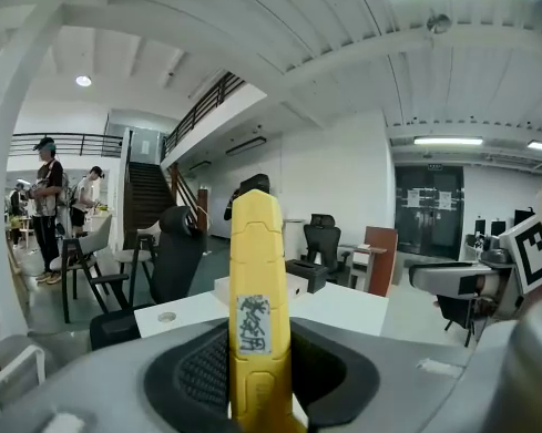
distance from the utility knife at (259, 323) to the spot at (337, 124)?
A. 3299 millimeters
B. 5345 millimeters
A. 3299 millimeters
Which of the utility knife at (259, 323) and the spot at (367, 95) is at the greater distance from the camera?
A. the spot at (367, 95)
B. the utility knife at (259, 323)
A. the spot at (367, 95)
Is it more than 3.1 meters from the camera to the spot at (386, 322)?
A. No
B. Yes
A. No
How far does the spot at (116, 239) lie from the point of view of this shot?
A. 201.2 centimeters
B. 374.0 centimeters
A. 201.2 centimeters
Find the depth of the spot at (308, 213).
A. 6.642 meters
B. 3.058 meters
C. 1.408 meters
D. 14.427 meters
B. 3.058 meters
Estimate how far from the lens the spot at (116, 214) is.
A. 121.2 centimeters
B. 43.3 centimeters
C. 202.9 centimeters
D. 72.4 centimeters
C. 202.9 centimeters
